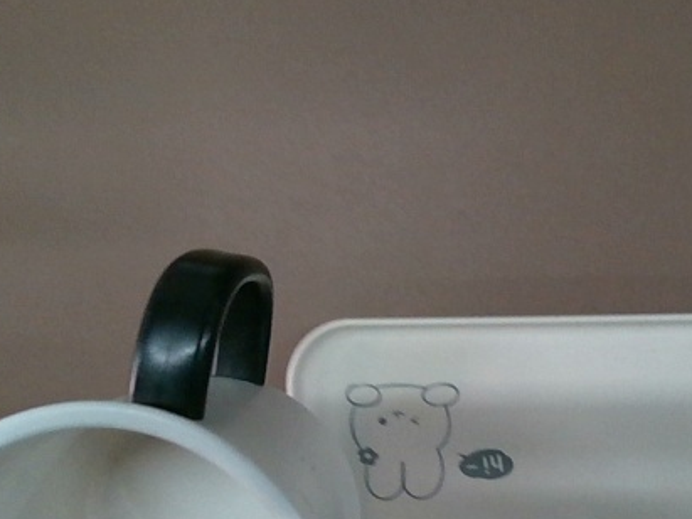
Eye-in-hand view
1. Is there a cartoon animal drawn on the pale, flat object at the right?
Yes, there is.
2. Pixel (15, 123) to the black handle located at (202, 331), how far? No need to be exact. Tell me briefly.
Estimated: 0.30 m.
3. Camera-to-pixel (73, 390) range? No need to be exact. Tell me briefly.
I'd estimate 0.37 m.
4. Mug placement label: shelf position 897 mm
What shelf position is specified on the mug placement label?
897 mm
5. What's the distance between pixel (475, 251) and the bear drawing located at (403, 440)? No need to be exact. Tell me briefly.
The distance is about 0.11 m.
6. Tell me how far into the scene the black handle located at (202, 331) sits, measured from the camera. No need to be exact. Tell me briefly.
I'd say 0.14 m.
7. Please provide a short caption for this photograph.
A mug beside a decorated tray
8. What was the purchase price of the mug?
The price of the mug cannot be determined from the photo.
